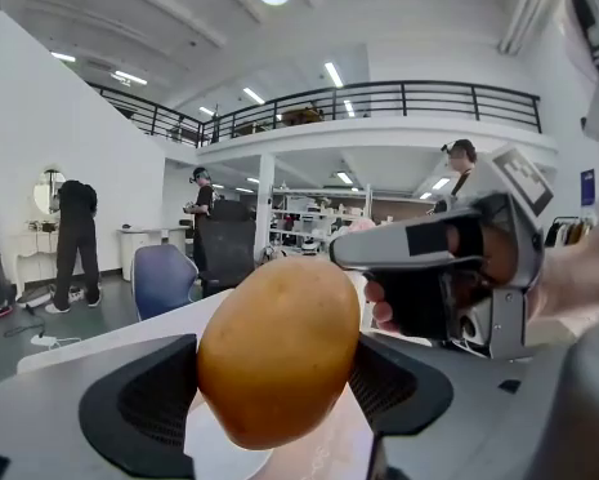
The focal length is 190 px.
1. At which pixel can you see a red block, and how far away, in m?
No red block in view.
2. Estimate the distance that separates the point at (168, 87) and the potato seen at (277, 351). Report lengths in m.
8.31 m.
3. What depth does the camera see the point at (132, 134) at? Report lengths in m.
1.97 m.
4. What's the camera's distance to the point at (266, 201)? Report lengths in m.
3.89 m.
